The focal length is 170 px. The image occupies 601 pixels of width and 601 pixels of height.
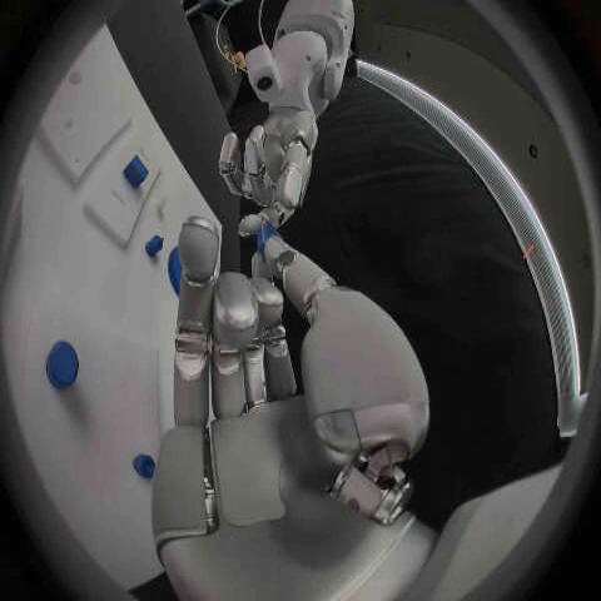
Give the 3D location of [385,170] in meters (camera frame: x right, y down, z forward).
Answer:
(0.537, -0.626, 0.834)

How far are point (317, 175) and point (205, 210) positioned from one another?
855 mm

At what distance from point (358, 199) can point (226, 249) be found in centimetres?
74.7

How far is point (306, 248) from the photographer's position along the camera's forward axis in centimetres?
77.9

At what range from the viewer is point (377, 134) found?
3.153ft

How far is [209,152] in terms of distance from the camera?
30.1 cm

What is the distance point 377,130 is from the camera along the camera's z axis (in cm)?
97.6

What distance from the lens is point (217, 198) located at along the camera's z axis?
0.319 meters

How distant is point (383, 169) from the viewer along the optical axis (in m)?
0.838

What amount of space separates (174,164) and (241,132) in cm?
159.4

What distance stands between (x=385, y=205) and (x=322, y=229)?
35.1 cm

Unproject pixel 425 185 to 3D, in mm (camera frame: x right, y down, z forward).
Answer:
(758, -536, 742)

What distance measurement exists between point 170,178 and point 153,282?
128mm

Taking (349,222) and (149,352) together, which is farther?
(349,222)

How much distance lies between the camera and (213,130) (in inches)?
12.93

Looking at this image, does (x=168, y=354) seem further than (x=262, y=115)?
No

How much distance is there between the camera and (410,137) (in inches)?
35.53

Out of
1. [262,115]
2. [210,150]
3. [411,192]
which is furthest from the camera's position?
[262,115]

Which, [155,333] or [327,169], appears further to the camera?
[327,169]

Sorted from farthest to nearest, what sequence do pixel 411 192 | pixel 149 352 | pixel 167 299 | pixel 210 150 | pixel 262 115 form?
pixel 262 115 → pixel 411 192 → pixel 210 150 → pixel 167 299 → pixel 149 352

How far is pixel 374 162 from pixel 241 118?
5.024 feet

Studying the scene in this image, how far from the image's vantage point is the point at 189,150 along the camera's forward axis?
225 mm

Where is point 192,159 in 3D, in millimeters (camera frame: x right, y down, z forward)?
(-190, -204, 233)
